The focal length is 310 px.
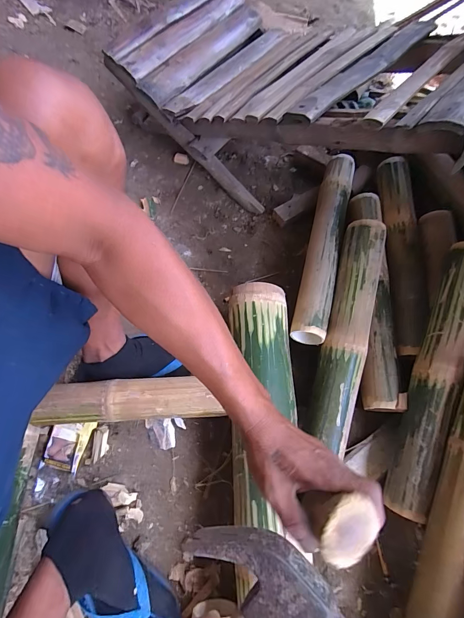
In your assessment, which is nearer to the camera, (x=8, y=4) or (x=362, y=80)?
(x=362, y=80)

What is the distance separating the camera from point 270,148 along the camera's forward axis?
89.7cm

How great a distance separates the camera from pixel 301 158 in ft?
2.794

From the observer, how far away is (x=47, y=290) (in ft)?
1.070

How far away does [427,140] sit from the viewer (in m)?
0.417

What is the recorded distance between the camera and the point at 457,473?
1.510 feet

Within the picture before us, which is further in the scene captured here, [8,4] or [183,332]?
[8,4]

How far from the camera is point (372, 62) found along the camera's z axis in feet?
1.927

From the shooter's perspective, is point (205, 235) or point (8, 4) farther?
point (8, 4)

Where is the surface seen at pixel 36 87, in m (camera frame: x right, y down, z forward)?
(-0.150, -0.170, 0.240)

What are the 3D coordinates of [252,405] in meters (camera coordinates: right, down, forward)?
(0.020, 0.094, 0.305)

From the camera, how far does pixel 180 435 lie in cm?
58.4

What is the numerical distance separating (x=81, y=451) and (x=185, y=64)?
907mm

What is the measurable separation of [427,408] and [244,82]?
0.787m

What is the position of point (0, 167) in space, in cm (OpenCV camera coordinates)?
(-12.7, -7.7, 17.1)

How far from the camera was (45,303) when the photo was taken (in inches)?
12.85

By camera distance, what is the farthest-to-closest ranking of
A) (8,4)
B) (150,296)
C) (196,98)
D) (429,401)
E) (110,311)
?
1. (8,4)
2. (196,98)
3. (429,401)
4. (110,311)
5. (150,296)

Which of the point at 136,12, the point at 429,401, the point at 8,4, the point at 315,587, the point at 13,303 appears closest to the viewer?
the point at 315,587

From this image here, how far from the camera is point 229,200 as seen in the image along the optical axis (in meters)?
0.823

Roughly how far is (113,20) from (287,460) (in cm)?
147.8

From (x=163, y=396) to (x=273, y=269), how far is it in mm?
395

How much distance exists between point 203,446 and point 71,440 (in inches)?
9.19

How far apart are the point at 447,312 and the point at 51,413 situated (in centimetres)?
68.5
